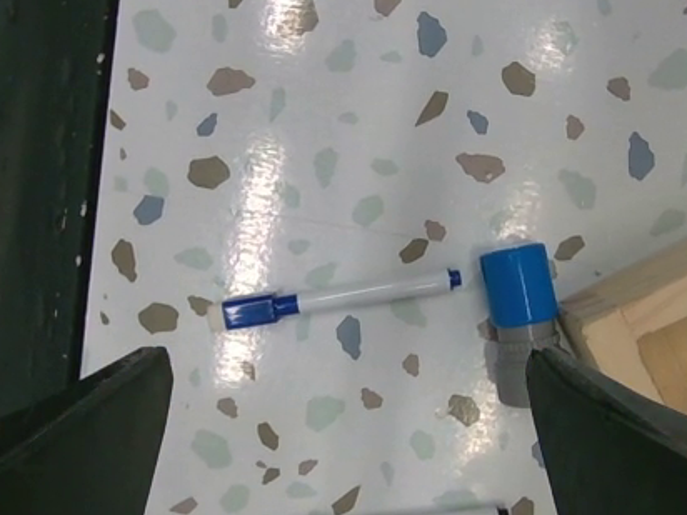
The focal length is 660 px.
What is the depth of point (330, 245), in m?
0.292
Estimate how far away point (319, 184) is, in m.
0.290
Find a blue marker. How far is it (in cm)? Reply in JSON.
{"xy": [259, 309], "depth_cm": 28.7}
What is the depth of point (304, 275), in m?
0.295
